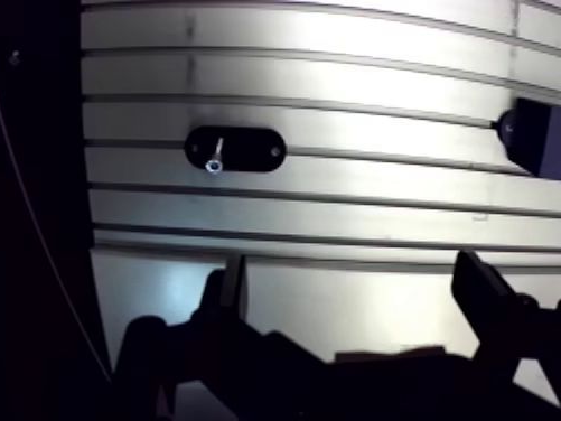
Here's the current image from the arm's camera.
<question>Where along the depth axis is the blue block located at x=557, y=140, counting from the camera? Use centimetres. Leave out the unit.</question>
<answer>36.5</answer>
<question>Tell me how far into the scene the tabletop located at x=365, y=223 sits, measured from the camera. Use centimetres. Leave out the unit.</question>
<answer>47.4</answer>
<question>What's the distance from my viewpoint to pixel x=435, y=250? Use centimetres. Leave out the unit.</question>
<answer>48.9</answer>
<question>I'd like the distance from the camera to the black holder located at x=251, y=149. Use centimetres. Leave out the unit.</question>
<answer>42.8</answer>
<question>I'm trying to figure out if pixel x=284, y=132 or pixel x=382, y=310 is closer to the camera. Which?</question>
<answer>pixel x=284, y=132</answer>
